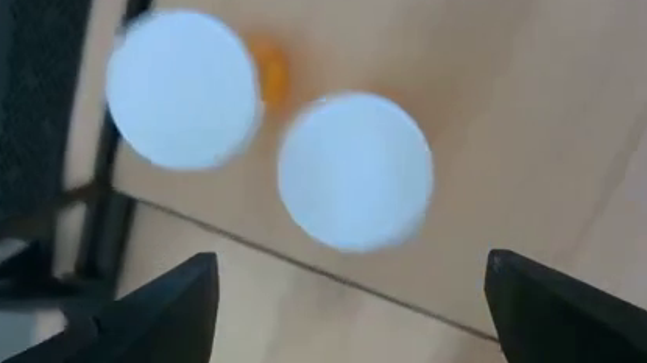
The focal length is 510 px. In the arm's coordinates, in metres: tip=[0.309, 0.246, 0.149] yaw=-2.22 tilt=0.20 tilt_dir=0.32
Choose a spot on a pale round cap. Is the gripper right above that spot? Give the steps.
Pale round cap: at (354, 165)
Where the gripper would land: (363, 221)
Offset right in the picture ≈ -0.003 m
Offset up in the picture ≈ 0.017 m
Picture right, in the arm's axes = (cos(yaw), sin(yaw)) = (cos(-2.22), sin(-2.22)) = (-0.605, -0.797)
Picture up, in the arm's axes = (-sin(yaw), cos(yaw)) = (0.797, -0.605)
Move = offset right * picture right + offset up * picture up = -0.003 * (-0.605, -0.797) + 0.017 * (0.797, -0.605) = (0.015, -0.008) m
New position = tip + move = (0.309, 0.246) + (0.015, -0.008) = (0.324, 0.238) m
Distance to move = sqrt(0.015^2 + (-0.008)^2) = 0.017 m
Lined up (within 0.02 m)? 0.017 < 0.02, so yes
